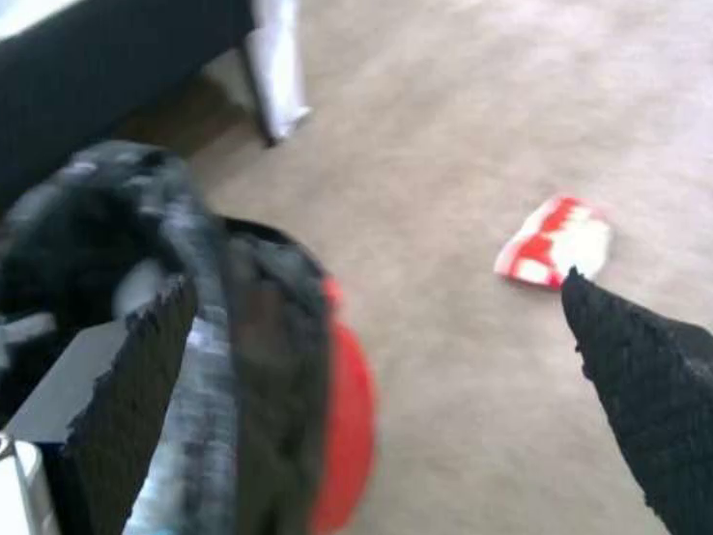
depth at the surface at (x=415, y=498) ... 56.8 centimetres
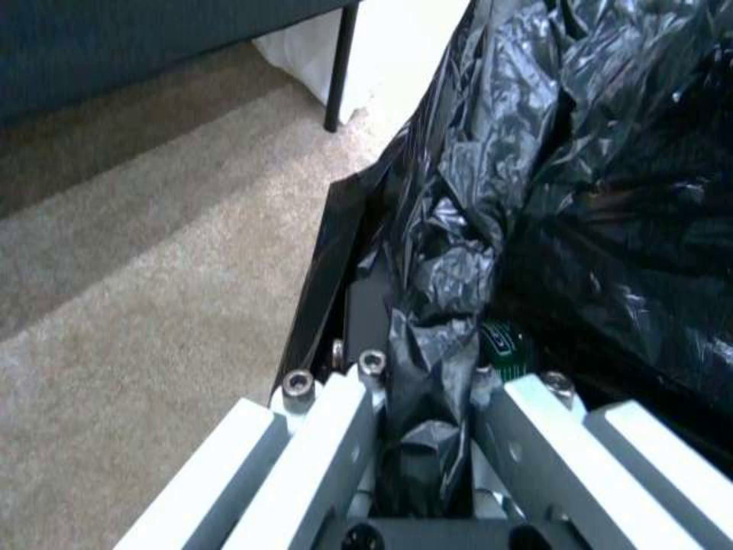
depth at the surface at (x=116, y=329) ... 40.1 centimetres
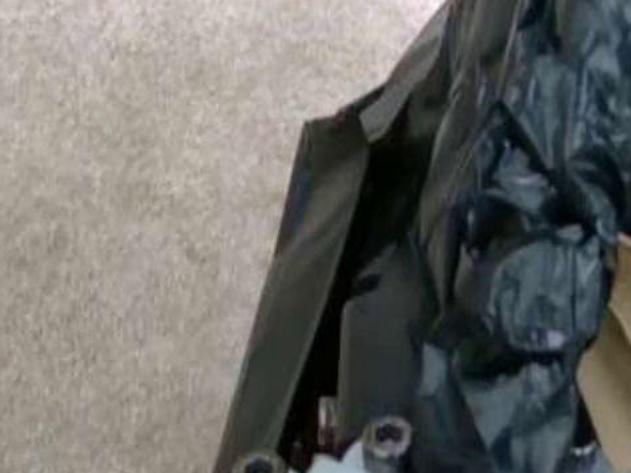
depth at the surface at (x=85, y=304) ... 37.6 centimetres
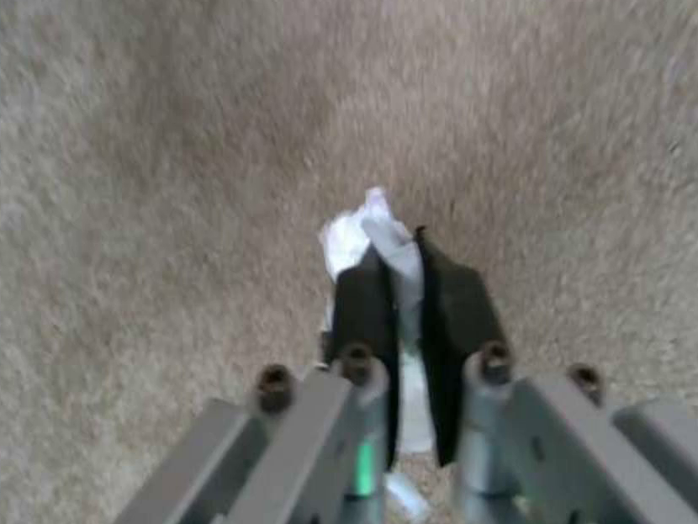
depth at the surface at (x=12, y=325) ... 23.8 centimetres
